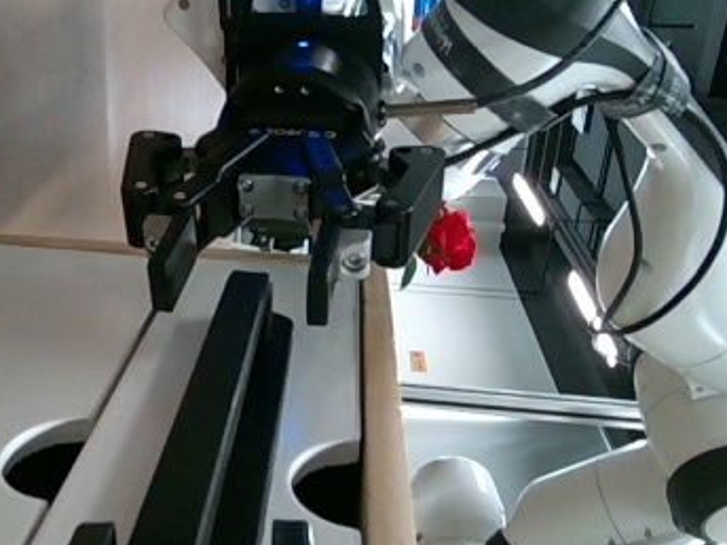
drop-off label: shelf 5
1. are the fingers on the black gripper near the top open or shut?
They're open, with a clear gap between them.
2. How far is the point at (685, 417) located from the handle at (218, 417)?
Approximately 52.2 centimeters.
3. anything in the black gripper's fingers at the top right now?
No, nothing between them.
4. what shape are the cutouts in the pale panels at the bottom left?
They're rounded holes that look dark inside.
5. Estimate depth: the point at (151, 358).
Approximately 28.5 centimeters.
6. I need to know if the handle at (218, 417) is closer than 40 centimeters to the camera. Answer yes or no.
Yes.
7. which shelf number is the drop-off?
shelf 5
